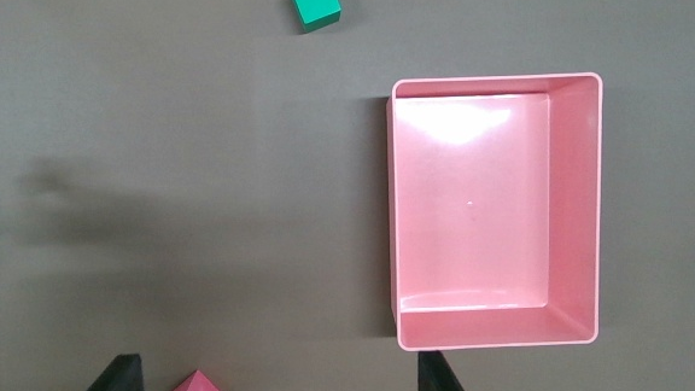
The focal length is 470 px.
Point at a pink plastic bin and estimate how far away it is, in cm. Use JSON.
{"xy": [495, 156], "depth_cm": 63.2}
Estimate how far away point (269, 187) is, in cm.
64.1
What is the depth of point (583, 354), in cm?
65.8
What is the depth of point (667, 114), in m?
0.625
